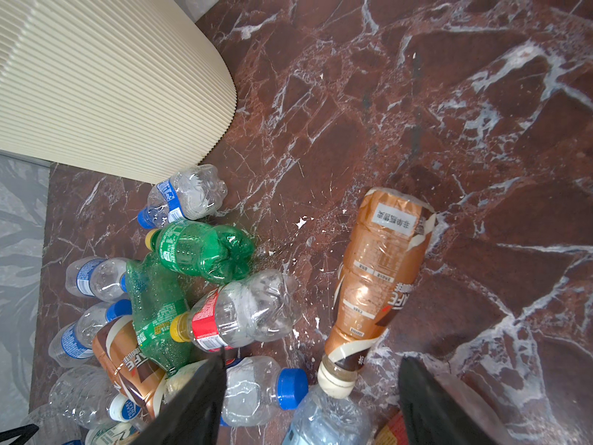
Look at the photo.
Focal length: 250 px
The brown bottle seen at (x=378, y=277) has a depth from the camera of 17.7 cm.
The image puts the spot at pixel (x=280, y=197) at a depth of 30.2 cm.
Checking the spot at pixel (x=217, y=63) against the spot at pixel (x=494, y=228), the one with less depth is the spot at pixel (x=494, y=228).
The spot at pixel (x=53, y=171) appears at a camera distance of 68.7 cm.
